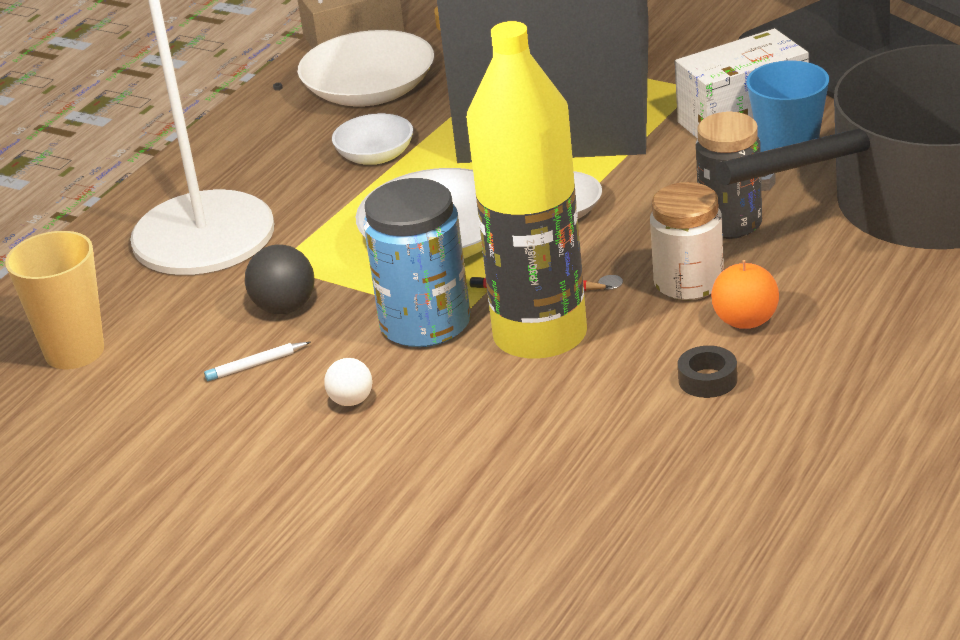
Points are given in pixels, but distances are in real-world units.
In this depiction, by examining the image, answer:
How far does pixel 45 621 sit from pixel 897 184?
0.871m

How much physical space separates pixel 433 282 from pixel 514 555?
1.021 feet

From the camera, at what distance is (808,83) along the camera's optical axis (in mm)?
2093

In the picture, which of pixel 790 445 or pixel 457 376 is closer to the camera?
pixel 790 445

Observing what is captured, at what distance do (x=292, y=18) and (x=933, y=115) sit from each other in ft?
8.818

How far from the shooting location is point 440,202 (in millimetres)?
1825

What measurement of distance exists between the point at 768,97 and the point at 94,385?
0.722 m

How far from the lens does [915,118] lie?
6.776 ft

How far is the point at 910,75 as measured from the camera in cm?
203.8

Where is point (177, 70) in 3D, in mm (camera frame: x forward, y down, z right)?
(4405, -541, -656)

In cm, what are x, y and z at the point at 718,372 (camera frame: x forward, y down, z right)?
(177.4, 4.6, 20.8)

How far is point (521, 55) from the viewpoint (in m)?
1.709

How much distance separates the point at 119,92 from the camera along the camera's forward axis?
434.7 cm

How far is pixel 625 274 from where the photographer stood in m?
1.948

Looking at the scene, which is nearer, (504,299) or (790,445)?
(790,445)

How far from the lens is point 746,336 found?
184.6 cm

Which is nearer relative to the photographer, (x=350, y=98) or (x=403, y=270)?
(x=403, y=270)
